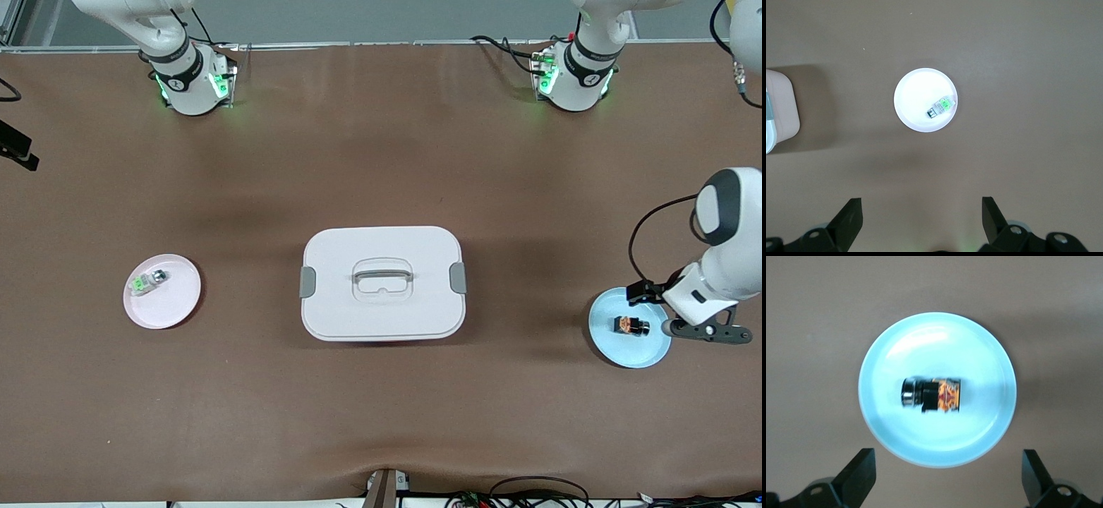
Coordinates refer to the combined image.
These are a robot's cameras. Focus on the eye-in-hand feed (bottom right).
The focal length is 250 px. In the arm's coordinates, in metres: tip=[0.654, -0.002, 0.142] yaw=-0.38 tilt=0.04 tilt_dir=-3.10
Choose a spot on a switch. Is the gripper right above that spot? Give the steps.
Switch: at (940, 395)
Going straight down, the gripper lands at: (959, 410)
Error right in the image ≈ -0.022 m
Error up in the image ≈ 0.019 m
Image right, in the arm's axes = (cos(yaw), sin(yaw)) = (cos(-0.38), sin(-0.38)) = (0.929, -0.371)
Image up, in the arm's axes = (-sin(yaw), cos(yaw)) = (0.371, 0.929)
Move = error right × image right + error up × image up = -0.022 × (0.929, -0.371) + 0.019 × (0.371, 0.929) = (-0.013, 0.026) m
New position = tip + move = (0.654, -0.002) + (-0.013, 0.026) = (0.641, 0.024) m
Length of the move = √((-0.013)² + 0.026²) = 0.029 m
Lined up (within 0.02 m)? 0.029 ≥ 0.02, so no
